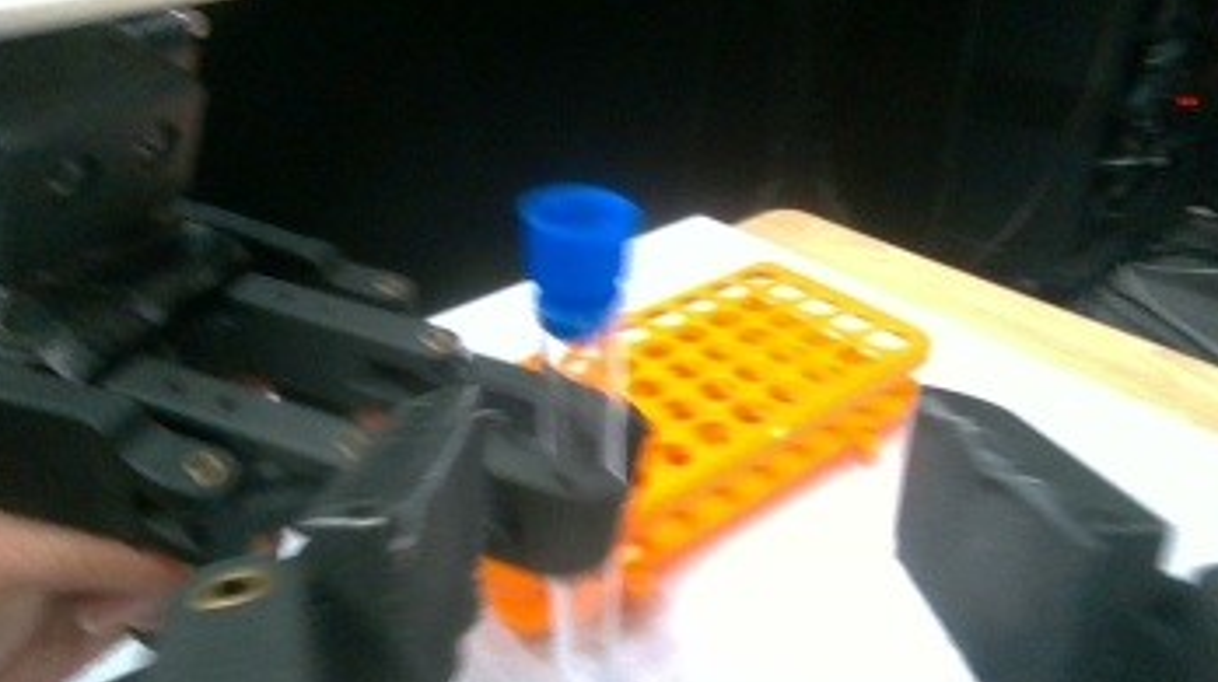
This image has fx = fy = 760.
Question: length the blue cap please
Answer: 0.9 inches

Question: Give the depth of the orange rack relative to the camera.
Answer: 14.1 inches

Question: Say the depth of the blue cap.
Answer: 4.4 inches

